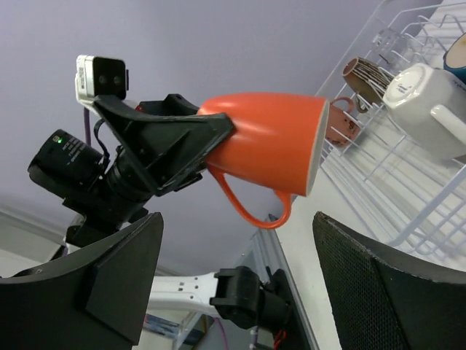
With respect to the TCP, which is closer, the blue cup @ x=455, y=56 or the orange cup @ x=272, y=151?
A) the blue cup
B) the orange cup
Answer: B
